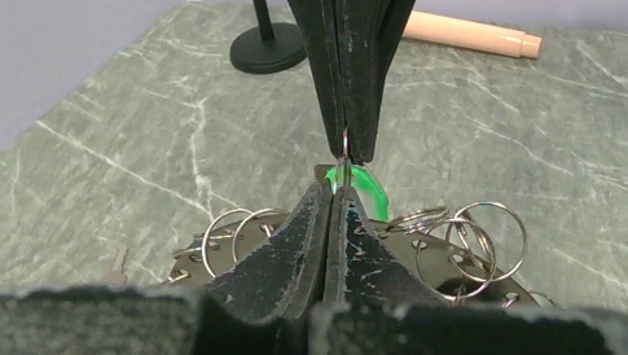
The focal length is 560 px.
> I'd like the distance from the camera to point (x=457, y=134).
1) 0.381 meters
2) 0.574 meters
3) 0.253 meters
2
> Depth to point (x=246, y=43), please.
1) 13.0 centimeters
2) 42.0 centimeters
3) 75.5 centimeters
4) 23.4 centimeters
3
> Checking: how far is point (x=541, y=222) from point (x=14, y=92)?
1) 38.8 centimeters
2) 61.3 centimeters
2
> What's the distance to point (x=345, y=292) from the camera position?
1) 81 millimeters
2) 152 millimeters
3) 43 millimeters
1
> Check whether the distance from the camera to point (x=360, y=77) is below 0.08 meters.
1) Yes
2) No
2
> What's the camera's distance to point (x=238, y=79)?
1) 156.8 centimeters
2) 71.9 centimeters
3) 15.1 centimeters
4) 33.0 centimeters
2
